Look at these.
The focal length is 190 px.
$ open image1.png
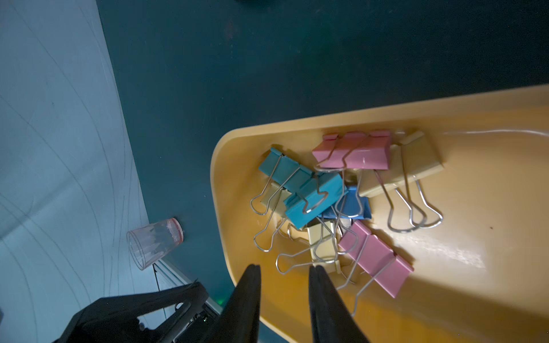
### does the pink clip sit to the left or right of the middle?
right

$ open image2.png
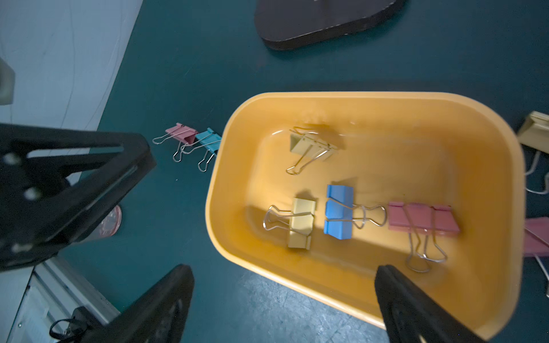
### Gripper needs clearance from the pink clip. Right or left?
left

